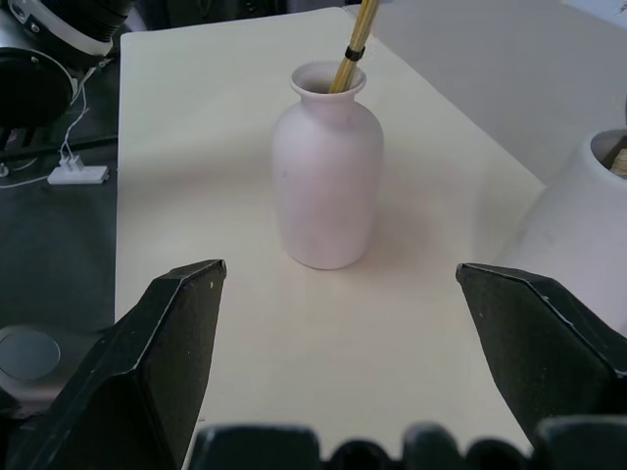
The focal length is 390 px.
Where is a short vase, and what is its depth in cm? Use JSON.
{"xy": [325, 176], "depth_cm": 24.0}
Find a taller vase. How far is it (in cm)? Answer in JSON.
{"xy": [588, 225], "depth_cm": 18.5}
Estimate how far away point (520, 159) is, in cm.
40.5
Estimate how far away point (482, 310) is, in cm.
9.1
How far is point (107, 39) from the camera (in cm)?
29.0
